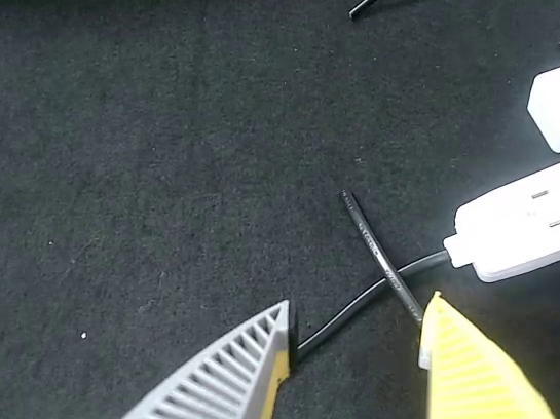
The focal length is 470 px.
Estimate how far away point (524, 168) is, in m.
0.192
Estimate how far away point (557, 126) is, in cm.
17.8
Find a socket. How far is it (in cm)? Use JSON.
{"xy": [538, 221], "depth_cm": 16.2}
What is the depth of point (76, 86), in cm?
25.1
